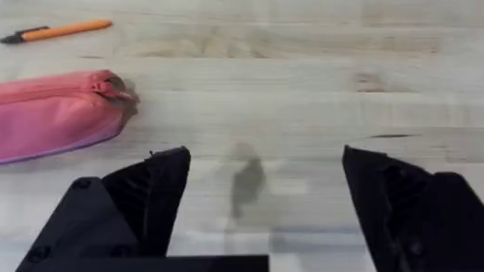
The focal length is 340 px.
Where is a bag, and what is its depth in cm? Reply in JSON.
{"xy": [40, 116], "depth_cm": 36.5}
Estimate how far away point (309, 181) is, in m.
0.42
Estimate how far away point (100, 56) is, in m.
0.45
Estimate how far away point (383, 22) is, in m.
0.46
